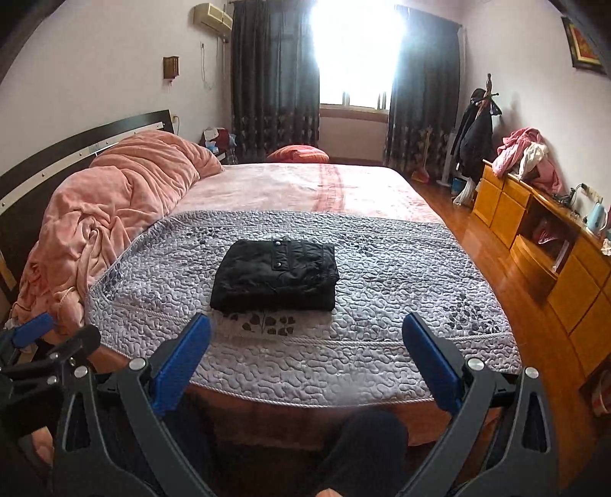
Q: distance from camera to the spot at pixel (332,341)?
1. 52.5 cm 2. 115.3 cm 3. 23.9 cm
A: 1
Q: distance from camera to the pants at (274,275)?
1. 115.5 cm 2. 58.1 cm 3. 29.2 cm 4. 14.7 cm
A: 2
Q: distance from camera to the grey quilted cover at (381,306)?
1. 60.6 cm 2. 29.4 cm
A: 1
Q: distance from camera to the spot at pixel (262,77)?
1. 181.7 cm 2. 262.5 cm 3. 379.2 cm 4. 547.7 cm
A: 2
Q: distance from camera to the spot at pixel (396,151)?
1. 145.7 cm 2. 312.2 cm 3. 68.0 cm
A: 2
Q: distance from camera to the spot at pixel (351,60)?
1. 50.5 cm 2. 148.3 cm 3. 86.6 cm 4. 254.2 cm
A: 4
